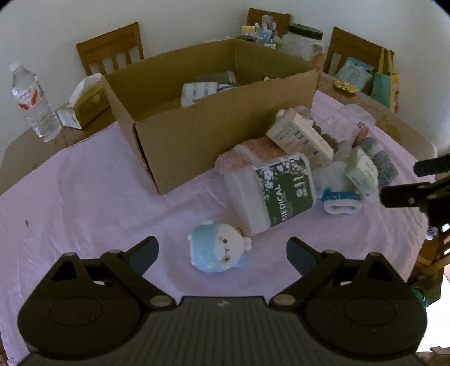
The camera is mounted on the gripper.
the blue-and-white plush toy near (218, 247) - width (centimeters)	5
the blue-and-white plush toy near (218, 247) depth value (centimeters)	16
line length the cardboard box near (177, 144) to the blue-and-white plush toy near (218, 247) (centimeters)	11
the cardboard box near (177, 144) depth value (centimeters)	21
